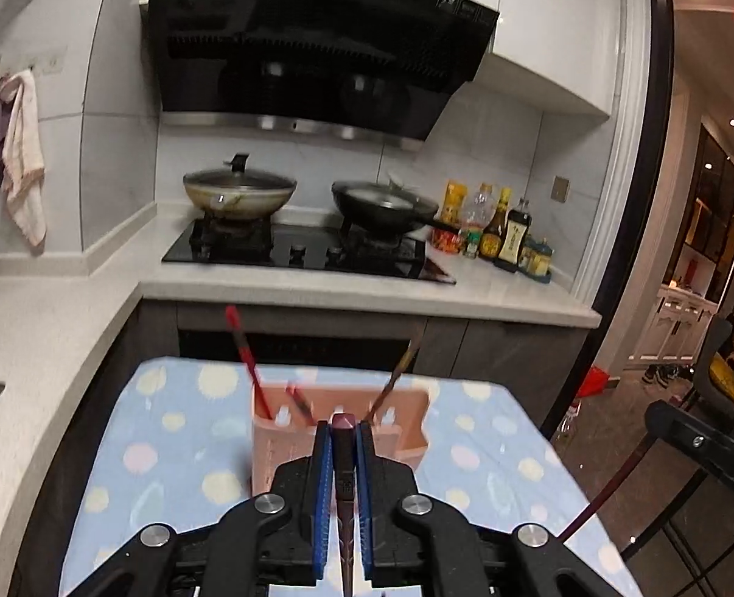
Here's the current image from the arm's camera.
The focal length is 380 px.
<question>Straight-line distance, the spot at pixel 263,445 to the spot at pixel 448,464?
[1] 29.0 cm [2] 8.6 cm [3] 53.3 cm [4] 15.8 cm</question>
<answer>1</answer>
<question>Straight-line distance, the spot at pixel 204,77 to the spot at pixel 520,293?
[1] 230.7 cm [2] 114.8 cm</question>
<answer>2</answer>
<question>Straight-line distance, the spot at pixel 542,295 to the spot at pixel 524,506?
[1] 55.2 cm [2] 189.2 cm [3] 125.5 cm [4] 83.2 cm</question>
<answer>4</answer>
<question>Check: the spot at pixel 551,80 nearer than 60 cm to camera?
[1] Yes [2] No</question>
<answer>2</answer>
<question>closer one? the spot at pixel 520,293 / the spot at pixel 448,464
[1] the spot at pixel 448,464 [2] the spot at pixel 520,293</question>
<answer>1</answer>
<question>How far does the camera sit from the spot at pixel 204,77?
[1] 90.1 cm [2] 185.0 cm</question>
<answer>1</answer>
